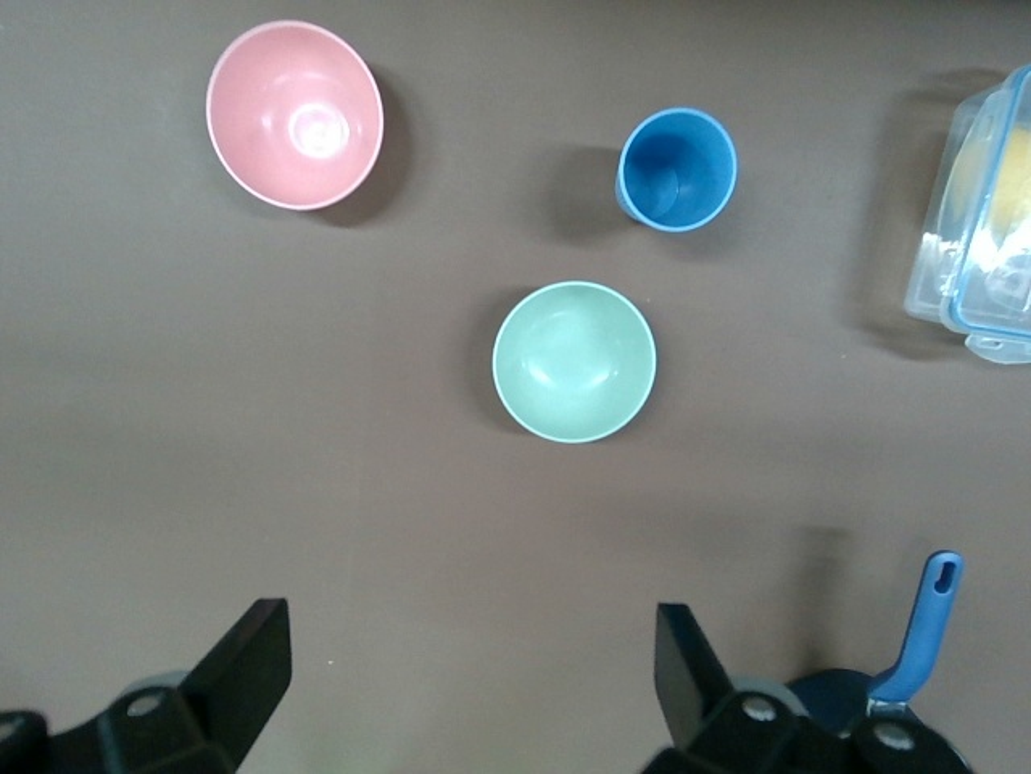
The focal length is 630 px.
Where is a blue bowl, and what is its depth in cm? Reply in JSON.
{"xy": [574, 347], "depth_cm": 56.0}
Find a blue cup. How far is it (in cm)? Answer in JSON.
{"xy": [679, 160], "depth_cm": 51.3}
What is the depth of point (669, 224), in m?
0.489
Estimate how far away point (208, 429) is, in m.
0.579
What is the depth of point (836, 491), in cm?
59.6
